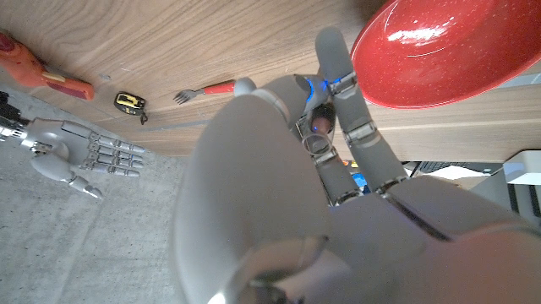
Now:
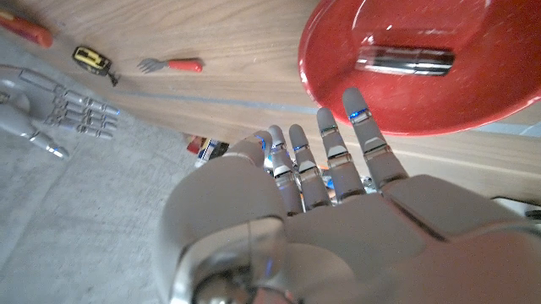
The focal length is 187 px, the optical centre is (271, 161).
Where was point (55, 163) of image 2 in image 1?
[90, 207]
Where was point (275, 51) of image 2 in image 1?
[307, 58]
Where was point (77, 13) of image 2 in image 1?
[125, 64]
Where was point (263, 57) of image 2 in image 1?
[294, 65]
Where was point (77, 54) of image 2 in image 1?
[118, 99]
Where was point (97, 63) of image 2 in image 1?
[135, 104]
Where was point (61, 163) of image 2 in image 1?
[95, 206]
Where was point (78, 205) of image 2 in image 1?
[113, 245]
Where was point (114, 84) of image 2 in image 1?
[142, 123]
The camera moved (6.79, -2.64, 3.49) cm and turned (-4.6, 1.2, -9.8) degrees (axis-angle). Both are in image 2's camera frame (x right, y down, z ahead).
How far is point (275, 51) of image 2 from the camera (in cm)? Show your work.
In image 1: (307, 58)
Lens distortion: small, but non-square pixels can throw off triangulation
Estimated depth ≈ 23.6 cm
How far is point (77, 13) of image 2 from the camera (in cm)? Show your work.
In image 1: (125, 64)
Lens distortion: small, but non-square pixels can throw off triangulation
Estimated depth ≈ 33.0 cm
